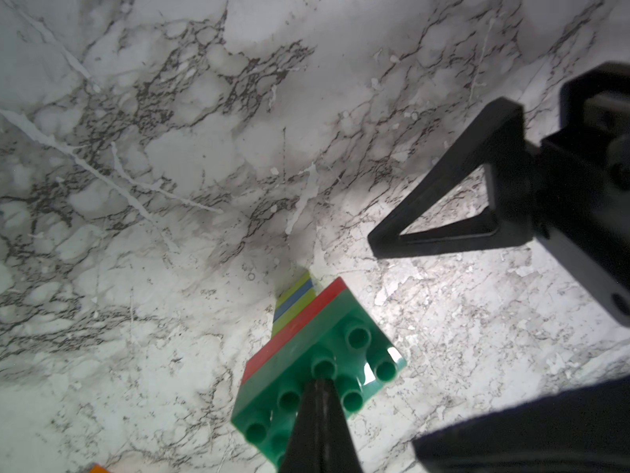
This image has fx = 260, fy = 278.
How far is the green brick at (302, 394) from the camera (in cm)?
8.6
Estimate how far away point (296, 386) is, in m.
0.09
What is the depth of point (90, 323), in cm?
17.8
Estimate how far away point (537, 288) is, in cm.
20.1
